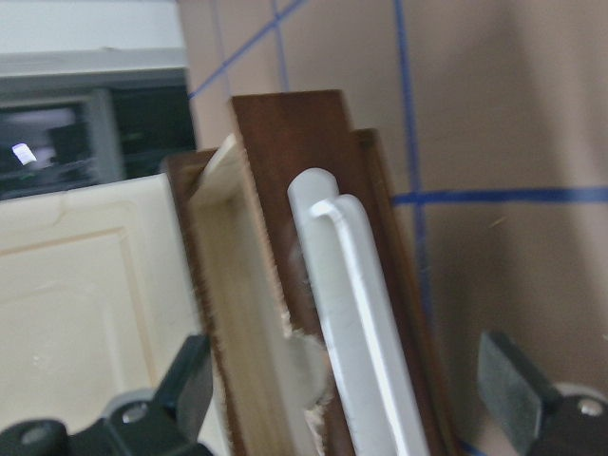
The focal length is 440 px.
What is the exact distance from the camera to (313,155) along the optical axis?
0.236 metres

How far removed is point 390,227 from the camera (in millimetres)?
266

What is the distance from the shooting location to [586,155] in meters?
0.263

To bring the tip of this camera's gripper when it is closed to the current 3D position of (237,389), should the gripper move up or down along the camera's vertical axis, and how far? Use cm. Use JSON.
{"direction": "down", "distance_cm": 8.7}

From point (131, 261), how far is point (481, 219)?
27.0 centimetres

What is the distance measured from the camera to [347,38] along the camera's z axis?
487 mm

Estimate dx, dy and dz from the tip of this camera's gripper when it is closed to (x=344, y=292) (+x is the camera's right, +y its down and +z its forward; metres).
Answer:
(0.005, -0.006, 0.062)

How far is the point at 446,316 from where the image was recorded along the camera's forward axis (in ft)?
1.364

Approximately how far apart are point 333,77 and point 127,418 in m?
0.499

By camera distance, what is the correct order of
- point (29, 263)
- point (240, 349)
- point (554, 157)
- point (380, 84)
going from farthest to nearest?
point (380, 84)
point (240, 349)
point (29, 263)
point (554, 157)

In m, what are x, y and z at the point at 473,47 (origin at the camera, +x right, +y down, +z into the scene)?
(0.118, -0.131, 0.324)

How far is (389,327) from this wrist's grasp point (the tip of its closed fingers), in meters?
0.067

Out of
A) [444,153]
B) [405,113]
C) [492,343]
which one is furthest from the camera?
[405,113]

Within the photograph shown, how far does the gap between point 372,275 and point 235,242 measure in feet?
0.540

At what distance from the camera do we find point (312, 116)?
23.9cm

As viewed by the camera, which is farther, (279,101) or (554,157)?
(554,157)

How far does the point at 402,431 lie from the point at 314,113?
0.166m

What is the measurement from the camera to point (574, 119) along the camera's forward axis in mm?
265

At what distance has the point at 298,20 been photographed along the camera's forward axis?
0.591 m

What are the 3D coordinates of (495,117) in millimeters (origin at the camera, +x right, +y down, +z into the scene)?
(132, -79, 320)

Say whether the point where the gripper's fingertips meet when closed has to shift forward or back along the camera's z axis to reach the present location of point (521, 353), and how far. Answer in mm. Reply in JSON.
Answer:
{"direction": "back", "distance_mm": 34}

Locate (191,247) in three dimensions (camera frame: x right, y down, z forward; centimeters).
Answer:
(-9.1, 1.6, 33.7)

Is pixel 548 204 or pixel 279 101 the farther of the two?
pixel 548 204

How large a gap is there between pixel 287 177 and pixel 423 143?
0.694ft

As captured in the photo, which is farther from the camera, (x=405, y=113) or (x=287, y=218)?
(x=405, y=113)

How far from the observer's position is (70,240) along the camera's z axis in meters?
0.312

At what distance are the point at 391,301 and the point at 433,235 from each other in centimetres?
16.7
